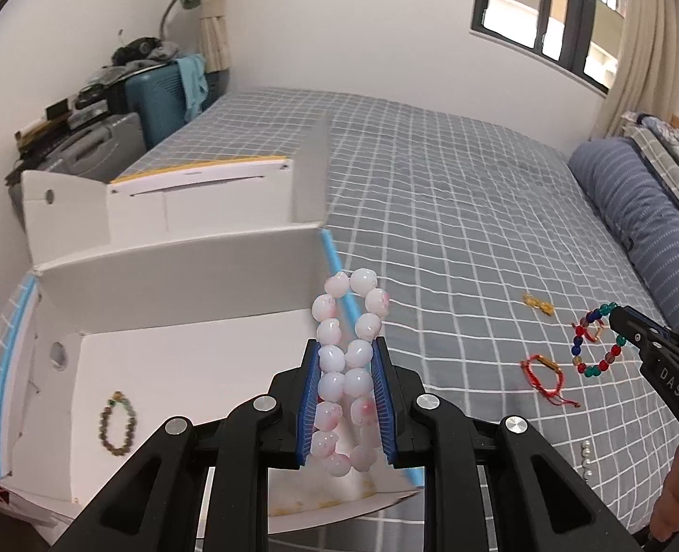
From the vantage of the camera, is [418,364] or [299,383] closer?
[299,383]

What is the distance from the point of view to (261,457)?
0.060 meters

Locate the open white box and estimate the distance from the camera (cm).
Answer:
(181,372), 26.4 cm

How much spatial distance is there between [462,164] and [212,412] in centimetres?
82.5

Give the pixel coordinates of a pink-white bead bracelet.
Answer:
(349, 329)

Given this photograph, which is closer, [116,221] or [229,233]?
[229,233]

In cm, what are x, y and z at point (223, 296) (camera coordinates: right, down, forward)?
(-12.2, 2.1, 29.0)

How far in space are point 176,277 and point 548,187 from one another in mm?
1037

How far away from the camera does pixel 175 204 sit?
412mm

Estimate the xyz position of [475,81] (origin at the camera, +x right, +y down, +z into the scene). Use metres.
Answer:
(0.525, -0.763, 0.861)

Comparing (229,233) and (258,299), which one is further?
(258,299)

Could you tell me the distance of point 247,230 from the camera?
0.247 metres

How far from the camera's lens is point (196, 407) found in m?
0.241

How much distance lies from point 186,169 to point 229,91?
928mm

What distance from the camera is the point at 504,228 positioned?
0.538 m

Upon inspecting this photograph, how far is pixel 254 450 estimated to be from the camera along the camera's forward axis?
0.189 feet

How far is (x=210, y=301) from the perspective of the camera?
11.43 inches

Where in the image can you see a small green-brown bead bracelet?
[118,424]

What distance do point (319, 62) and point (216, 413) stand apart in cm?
118.9

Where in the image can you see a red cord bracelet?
(544, 379)

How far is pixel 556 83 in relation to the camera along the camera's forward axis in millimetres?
747
